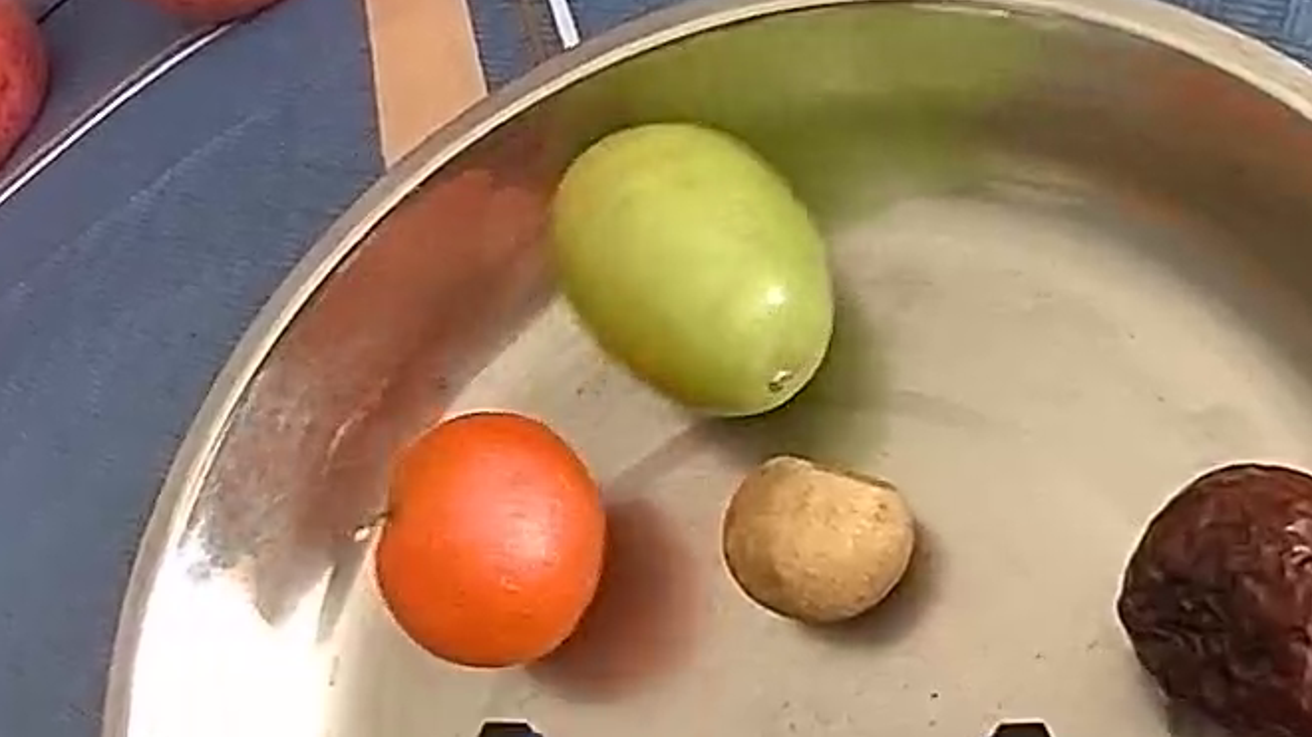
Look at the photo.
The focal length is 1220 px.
**In the camera's view, should the gripper head right or left to get from the small tan fruit at 818,547 to the large wrinkled brown fruit at 1259,600?
A) left
B) right**
B

**To push the small tan fruit at 818,547 toward the large wrinkled brown fruit at 1259,600, should I put my hand on the left or right side of the small tan fruit at 818,547, as seen from the camera?
A) right
B) left**
B

**Suppose the planner flips the frame vertically. Which side, right or left, holds the steel bowl at 1128,259?
A) left
B) right**
B

